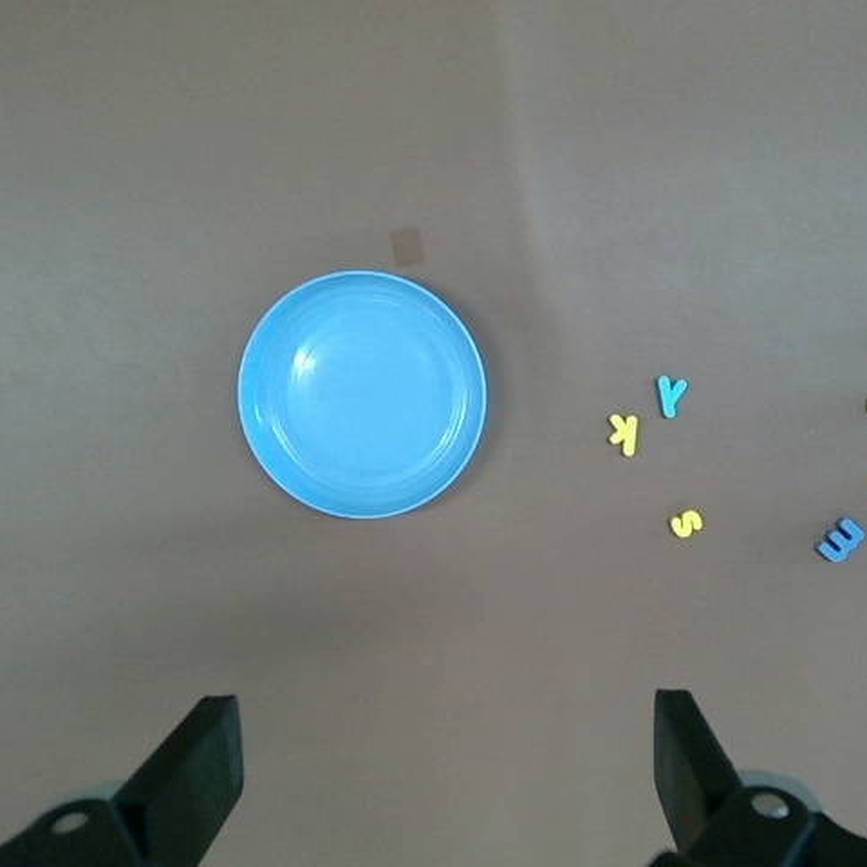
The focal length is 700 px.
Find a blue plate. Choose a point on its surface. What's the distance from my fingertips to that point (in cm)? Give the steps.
Where the fingertips would meet: pixel (451, 706), depth: about 16.4 cm
Blue plate: pixel (362, 396), depth: about 57.6 cm
Forward = object depth - fingertip depth = 57.6 - 16.4 = 41.2 cm
Right of the fingertips: about -9.9 cm
Down from the fingertips: about -9.9 cm
Distance = sqrt(forward^2 + right^2 + down^2) = sqrt(41.2^2 + (-9.9)^2 + (-9.9)^2) = 43.5 cm
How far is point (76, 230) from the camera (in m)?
0.563
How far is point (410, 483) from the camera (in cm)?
57.9
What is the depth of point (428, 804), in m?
0.623
